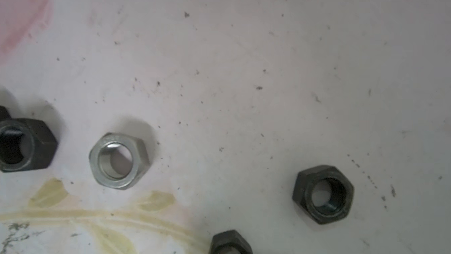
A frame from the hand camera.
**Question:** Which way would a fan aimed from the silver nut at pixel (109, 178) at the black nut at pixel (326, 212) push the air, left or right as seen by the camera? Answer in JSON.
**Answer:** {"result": "right"}

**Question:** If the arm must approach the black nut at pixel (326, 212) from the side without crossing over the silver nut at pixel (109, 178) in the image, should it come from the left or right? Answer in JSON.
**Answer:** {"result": "right"}

